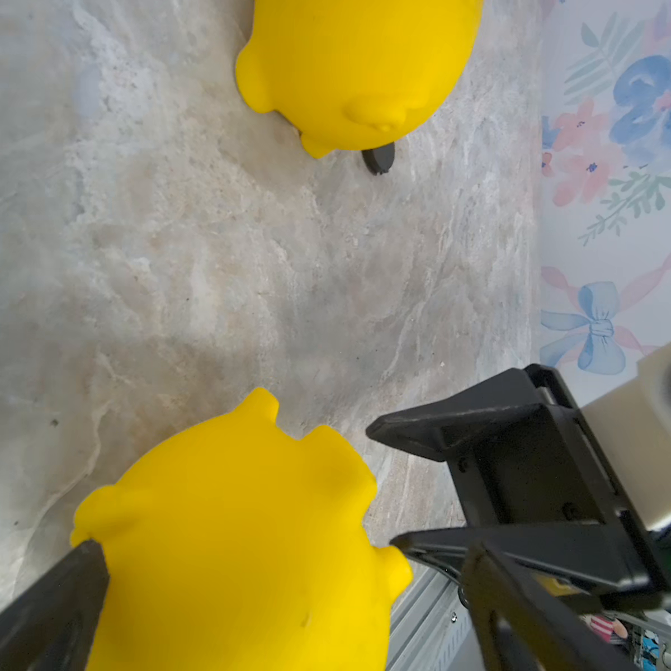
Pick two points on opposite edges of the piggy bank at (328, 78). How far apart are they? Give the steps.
True size ≈ 10.3 cm
Endpoints: (236, 78), (458, 78)
Size in the image = 458 - 236 = 222 px
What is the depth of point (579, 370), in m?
0.634
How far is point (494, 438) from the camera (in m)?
0.193
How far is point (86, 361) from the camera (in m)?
0.146
